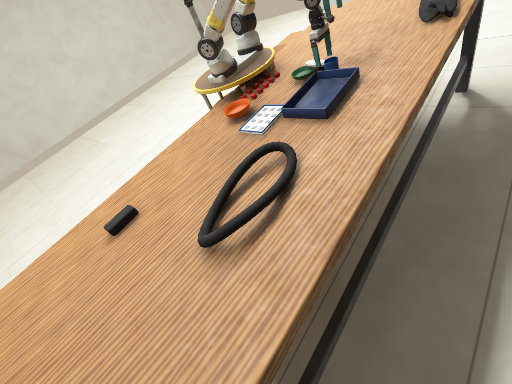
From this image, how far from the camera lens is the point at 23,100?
5.238 m

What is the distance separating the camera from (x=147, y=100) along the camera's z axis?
18.165ft

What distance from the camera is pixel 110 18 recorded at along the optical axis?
6.022 metres

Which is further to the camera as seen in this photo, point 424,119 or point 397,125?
point 424,119

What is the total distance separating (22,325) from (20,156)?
20.579ft

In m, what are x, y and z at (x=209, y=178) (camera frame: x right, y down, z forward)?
(-0.189, -0.055, 1.048)

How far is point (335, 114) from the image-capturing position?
3.428ft

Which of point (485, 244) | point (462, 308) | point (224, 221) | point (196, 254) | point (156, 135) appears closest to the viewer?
point (196, 254)

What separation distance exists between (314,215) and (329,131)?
40.6 cm

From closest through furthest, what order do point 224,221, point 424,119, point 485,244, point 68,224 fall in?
point 224,221, point 485,244, point 424,119, point 68,224

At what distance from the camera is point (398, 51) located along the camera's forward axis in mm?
1230

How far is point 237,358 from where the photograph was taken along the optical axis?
0.535 metres

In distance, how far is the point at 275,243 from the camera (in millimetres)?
704

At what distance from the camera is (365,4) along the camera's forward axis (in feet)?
6.410

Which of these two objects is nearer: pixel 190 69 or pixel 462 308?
pixel 462 308

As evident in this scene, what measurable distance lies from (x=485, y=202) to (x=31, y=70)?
7.382 meters

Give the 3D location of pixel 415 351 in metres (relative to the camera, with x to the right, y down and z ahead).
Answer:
(0.659, 0.659, 1.067)

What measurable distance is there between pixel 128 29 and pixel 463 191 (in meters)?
7.628

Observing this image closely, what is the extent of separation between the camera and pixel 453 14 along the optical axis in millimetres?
1296

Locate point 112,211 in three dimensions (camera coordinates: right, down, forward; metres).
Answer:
(-0.635, 0.086, 1.143)

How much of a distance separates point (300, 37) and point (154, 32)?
254.04 inches

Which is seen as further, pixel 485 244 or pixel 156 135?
pixel 156 135

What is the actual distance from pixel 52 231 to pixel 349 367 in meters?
3.286
